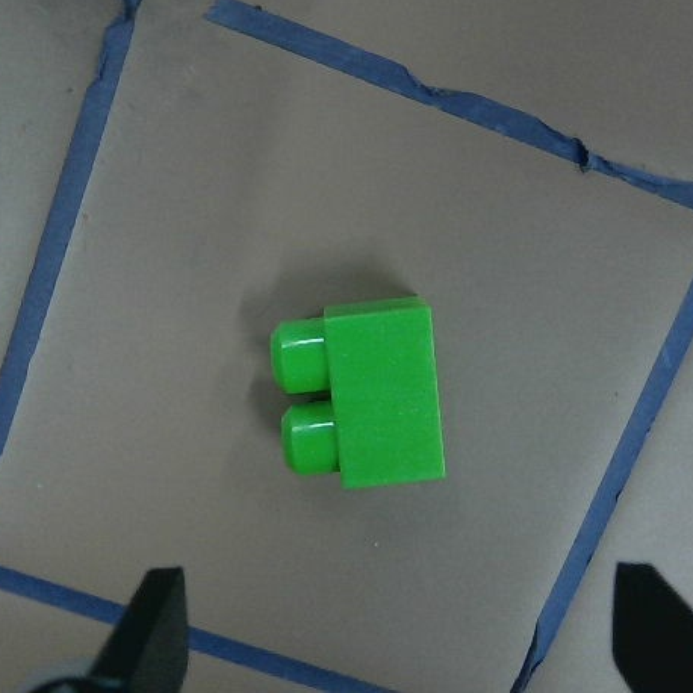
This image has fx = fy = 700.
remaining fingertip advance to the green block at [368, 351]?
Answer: About 8.4 centimeters along the axis.
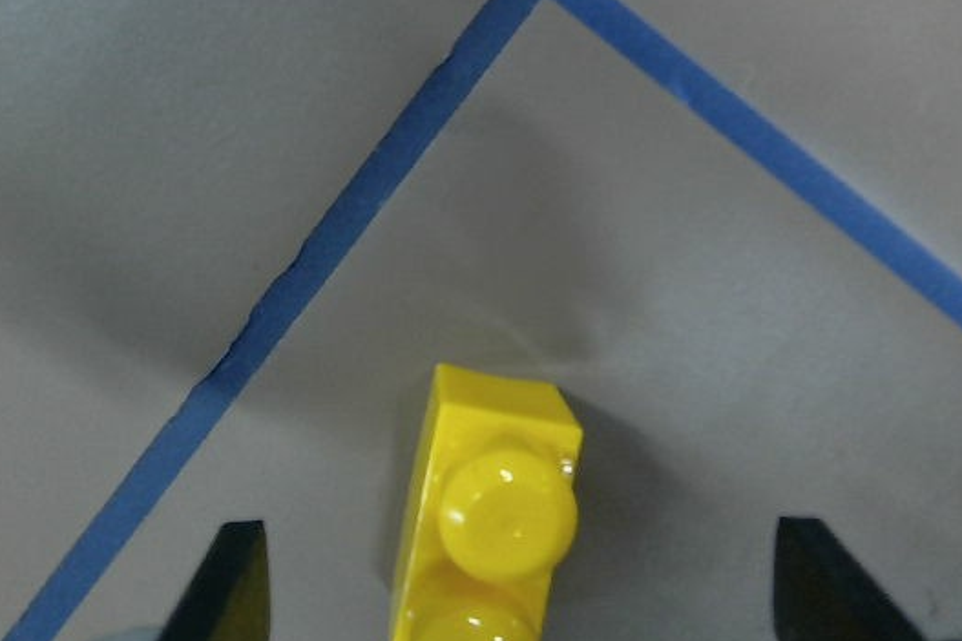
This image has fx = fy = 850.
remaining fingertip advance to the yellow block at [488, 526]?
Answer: About 0.6 centimeters along the axis.
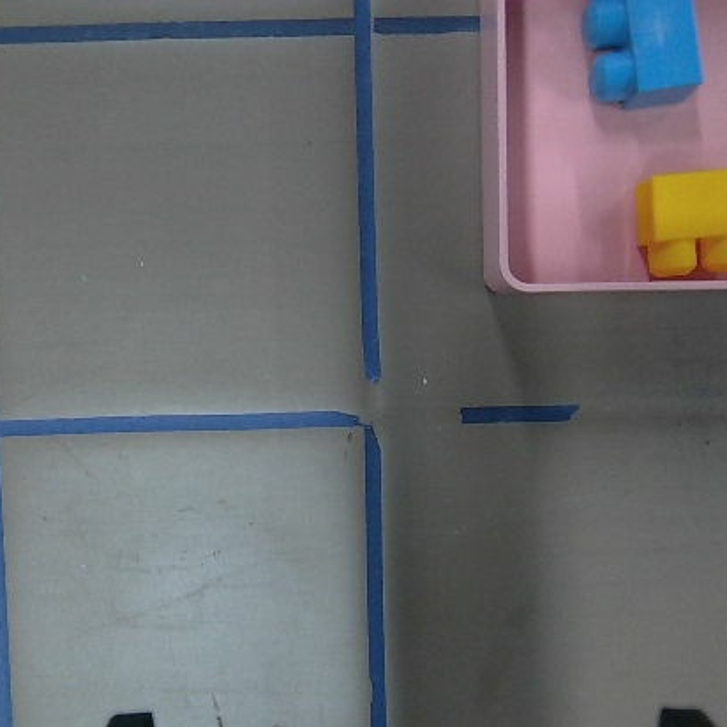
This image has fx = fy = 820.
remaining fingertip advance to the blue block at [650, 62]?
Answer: About 33.4 centimeters along the axis.
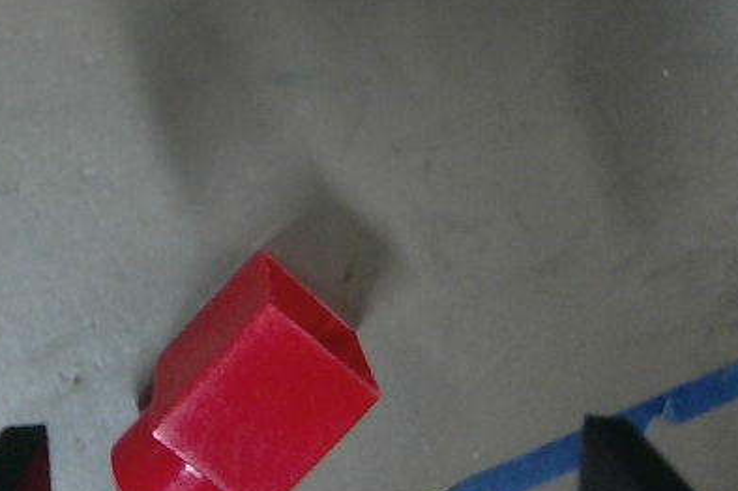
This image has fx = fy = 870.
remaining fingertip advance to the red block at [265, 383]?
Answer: About 1.2 centimeters along the axis.
